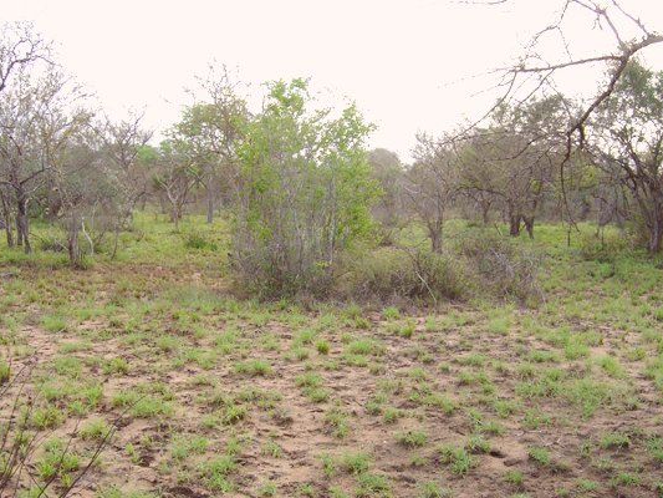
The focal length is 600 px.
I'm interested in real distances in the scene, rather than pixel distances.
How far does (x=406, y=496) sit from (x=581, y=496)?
3.81 feet

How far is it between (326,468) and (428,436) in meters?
0.99

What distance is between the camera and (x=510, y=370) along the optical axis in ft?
21.5

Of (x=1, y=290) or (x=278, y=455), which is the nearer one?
(x=278, y=455)

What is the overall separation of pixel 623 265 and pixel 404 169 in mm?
10493

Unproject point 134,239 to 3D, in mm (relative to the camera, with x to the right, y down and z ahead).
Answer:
(-6421, -305, 19462)

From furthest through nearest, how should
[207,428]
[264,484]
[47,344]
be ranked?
[47,344] → [207,428] → [264,484]

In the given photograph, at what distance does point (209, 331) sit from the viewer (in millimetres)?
8318

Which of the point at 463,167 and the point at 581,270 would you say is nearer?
the point at 581,270

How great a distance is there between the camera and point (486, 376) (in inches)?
248

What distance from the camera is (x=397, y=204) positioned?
20252mm

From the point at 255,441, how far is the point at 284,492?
0.84 meters

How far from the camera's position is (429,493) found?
13.1 feet

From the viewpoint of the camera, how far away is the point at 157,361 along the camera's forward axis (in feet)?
22.7

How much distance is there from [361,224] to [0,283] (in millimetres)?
7153

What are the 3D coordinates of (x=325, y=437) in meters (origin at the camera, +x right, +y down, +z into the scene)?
(-0.05, 1.56, 4.94)

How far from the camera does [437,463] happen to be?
445cm

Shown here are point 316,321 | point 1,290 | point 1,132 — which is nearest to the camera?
point 316,321

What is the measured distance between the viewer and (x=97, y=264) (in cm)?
1440

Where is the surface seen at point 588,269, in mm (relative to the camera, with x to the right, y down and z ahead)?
(6086, 485, 14092)

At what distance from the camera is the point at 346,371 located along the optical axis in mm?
6676

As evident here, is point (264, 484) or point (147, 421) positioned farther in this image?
point (147, 421)

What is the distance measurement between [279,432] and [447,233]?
1480cm
